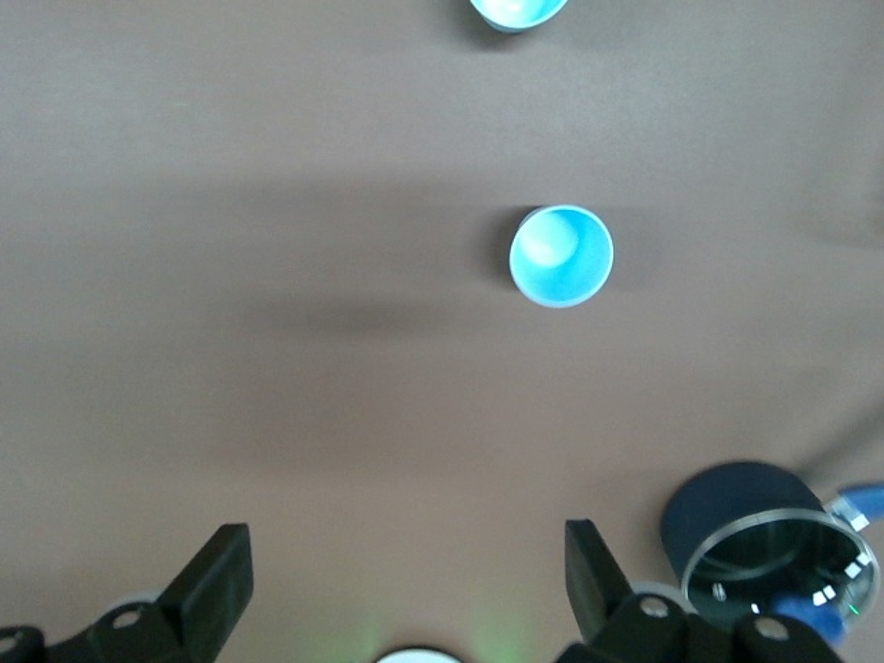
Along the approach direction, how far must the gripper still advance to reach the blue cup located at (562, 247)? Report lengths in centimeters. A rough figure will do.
32 cm
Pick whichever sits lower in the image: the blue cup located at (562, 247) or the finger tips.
The finger tips
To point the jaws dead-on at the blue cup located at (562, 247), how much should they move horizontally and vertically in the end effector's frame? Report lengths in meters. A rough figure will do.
Right: 0.12 m / up: 0.10 m
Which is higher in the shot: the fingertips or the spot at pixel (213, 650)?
The fingertips
